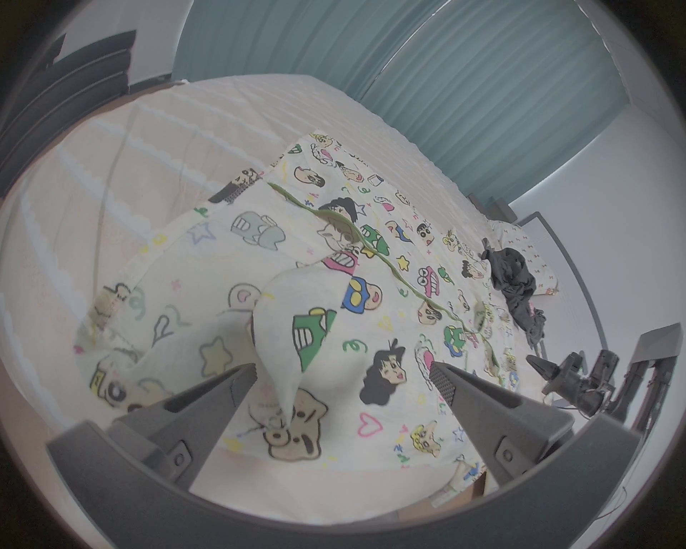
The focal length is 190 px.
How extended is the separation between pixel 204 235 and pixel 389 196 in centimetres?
30.7

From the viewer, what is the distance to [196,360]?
85 millimetres

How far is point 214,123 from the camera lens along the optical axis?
18.8cm

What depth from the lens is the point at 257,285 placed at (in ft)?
0.420

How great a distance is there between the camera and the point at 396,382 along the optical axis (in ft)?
0.491

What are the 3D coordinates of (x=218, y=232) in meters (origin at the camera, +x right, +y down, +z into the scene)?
(-0.098, -0.033, 0.129)

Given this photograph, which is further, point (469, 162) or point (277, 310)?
point (469, 162)

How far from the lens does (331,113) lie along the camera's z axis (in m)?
0.453

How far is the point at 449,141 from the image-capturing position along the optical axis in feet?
3.630

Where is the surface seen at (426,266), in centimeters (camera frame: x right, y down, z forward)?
(13.4, -1.2, 27.6)

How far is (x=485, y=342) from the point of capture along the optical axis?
27.3 centimetres

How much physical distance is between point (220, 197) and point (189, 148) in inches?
4.00

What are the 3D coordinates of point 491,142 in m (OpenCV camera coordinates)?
(1.183, -1.039, 1.005)

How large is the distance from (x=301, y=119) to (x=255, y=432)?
0.490 m

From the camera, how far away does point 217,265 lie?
0.388ft

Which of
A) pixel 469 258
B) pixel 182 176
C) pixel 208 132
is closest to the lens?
pixel 182 176

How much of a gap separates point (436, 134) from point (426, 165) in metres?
0.652

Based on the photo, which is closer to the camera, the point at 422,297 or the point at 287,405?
the point at 287,405

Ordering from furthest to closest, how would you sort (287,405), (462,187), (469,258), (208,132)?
(462,187), (469,258), (208,132), (287,405)

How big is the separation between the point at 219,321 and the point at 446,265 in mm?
370

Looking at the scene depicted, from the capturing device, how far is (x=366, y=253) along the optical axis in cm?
20.6

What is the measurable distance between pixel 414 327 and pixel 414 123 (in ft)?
4.960

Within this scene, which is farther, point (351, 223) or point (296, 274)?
point (351, 223)
